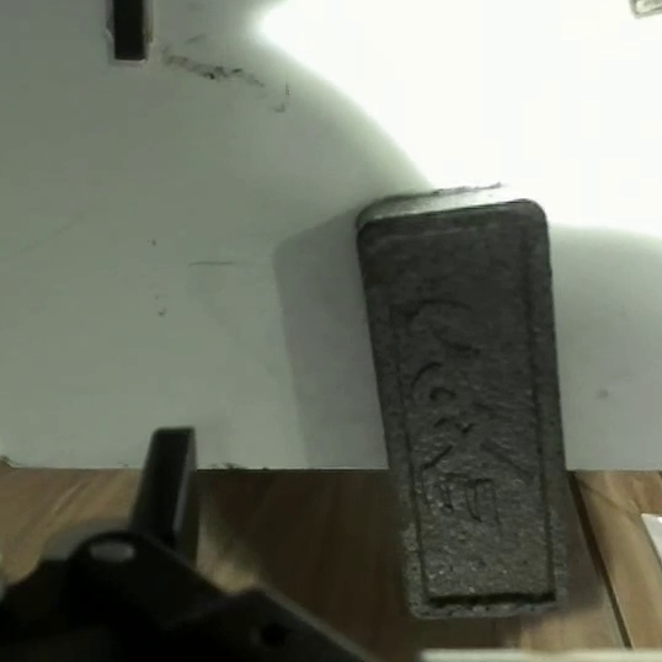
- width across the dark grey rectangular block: 4.9 cm
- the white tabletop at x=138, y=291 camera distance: 29.1 cm
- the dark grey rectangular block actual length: 12.9 cm
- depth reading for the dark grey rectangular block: 25.5 cm
